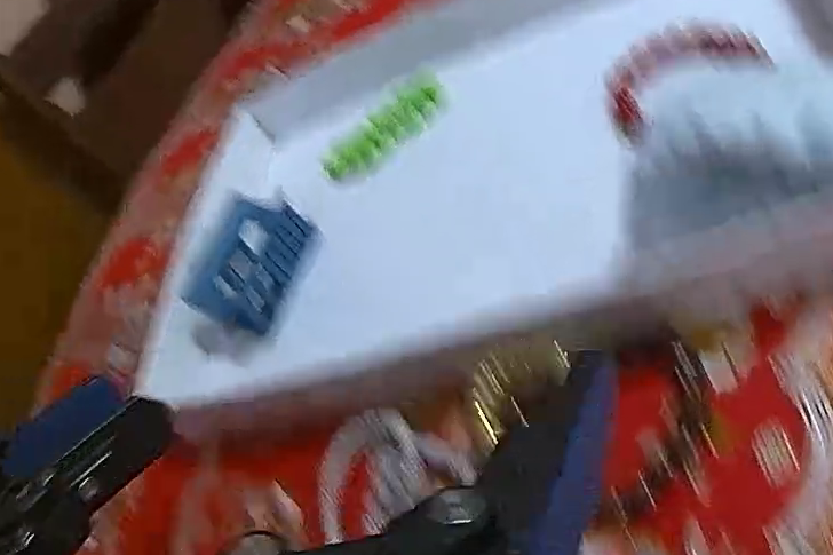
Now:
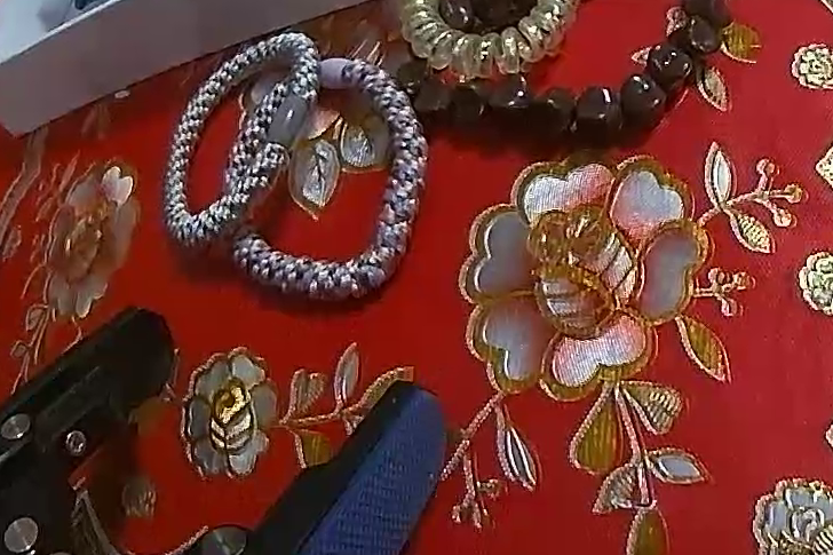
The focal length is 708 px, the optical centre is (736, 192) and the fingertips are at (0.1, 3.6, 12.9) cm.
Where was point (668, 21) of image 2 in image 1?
[667, 416]
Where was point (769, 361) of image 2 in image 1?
out of view
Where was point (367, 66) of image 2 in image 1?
[453, 454]
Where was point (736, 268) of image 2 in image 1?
out of view
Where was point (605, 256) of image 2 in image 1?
out of view
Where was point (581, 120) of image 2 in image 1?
[602, 516]
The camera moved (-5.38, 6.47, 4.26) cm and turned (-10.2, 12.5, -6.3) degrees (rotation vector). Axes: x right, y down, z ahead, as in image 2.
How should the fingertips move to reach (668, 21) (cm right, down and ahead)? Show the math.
Match in image 1: (667, 416)
Lens distortion: small
Without the rotation = (667, 416) rotated by (10.2, -12.5, 6.3) degrees = (493, 273)
Parallax in y = 273 - 21 = 252 px
Pixels from centre = 273 - 192 = 81 px
Depth = (focal length * move down - pixels from centre * move ahead) / parallax = (708 * 6.47 - 81 * 4.26) / 252 = (4580.76 - 345.06) / 252 = 4235.7 / 252 = 16.8 cm
Right of the camera = (x - centre x) * depth / focal length = (668 - 736) * 16.8 / 708 = -1.6 cm
Down from the camera = (y - centre y) * depth / focal length = (21 - 192) * 16.8 / 708 = -4.1 cm
Offset = (right, down, depth) - fingertips = (-1.6, -4.1, 16.8) - (0.1, 3.6, 12.9) = (-1.7, -7.7, 3.9) cm
If I closed now, would that point be between the fingertips? no
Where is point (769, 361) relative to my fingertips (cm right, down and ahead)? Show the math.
Match in image 1: out of view, so can't triangulate
Depth: about 11.8 cm
Right of the camera = (x - centre x) * depth / focal length = (769 - 736) * 11.8 / 708 = 0.6 cm
Down from the camera = (y - centre y) * depth / focal length = (361 - 192) * 11.8 / 708 = 2.8 cm
Offset = (right, down, depth) - fingertips = (0.6, 2.8, 11.8) - (0.1, 3.6, 12.9) = (0.5, -0.8, -1.1) cm
If I closed now, would that point be between the fingertips? maybe
